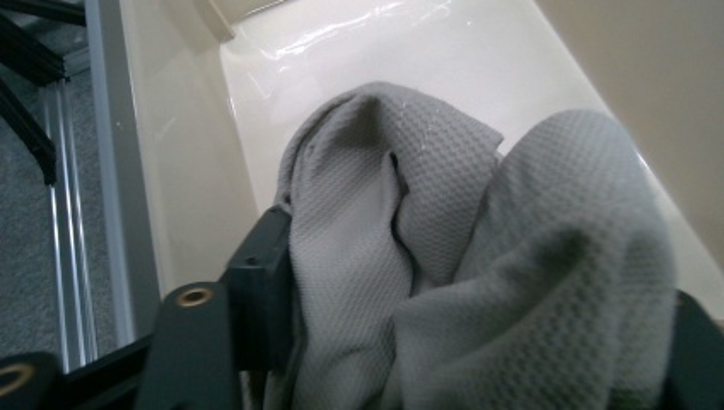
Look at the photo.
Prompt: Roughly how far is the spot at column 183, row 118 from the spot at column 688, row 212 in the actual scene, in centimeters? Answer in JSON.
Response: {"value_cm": 20.8}

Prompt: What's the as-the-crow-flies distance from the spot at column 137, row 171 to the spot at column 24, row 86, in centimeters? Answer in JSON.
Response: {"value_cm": 145.7}

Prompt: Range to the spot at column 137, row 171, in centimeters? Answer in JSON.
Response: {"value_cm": 10.3}

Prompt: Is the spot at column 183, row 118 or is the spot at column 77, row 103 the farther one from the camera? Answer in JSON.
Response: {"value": "spot at column 77, row 103"}

